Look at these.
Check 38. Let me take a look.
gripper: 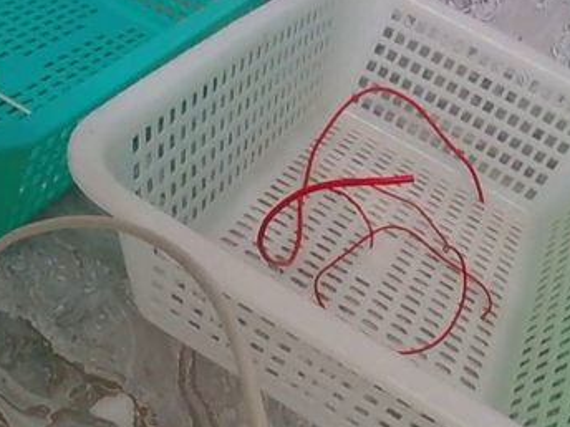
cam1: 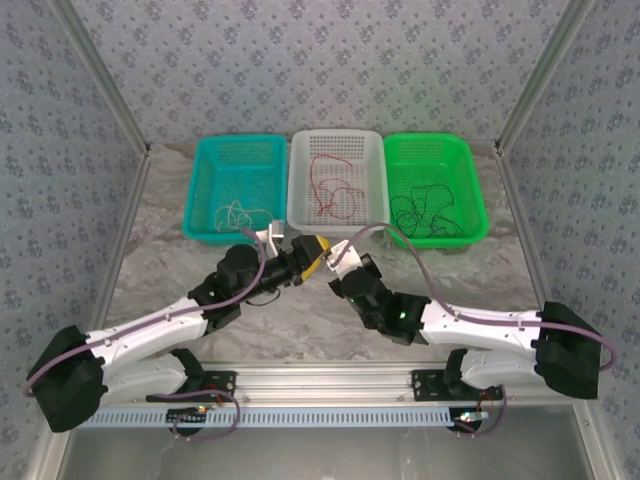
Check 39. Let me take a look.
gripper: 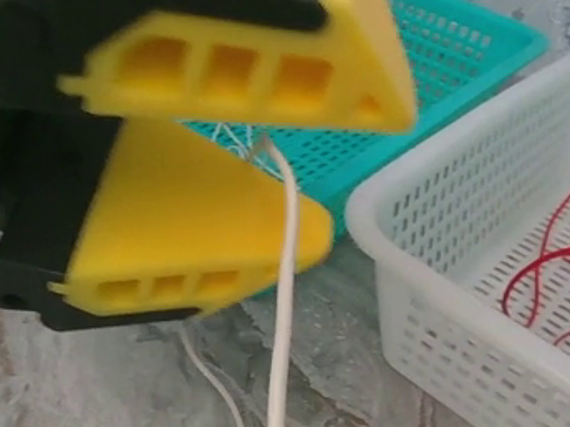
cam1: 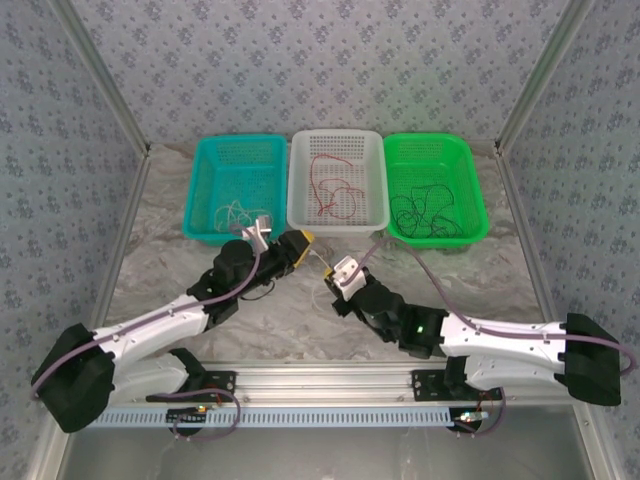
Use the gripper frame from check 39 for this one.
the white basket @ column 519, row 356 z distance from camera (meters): 0.243
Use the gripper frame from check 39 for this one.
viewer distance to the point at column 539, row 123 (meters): 0.455
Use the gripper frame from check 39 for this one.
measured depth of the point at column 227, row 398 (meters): 0.332
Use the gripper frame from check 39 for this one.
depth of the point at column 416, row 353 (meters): 0.325
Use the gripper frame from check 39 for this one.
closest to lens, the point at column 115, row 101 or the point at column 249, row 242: point at column 115, row 101
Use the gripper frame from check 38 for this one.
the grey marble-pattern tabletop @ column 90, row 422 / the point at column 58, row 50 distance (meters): 0.298
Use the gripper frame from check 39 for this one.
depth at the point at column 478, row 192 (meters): 0.412
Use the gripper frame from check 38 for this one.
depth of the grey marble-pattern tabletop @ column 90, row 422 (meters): 0.279
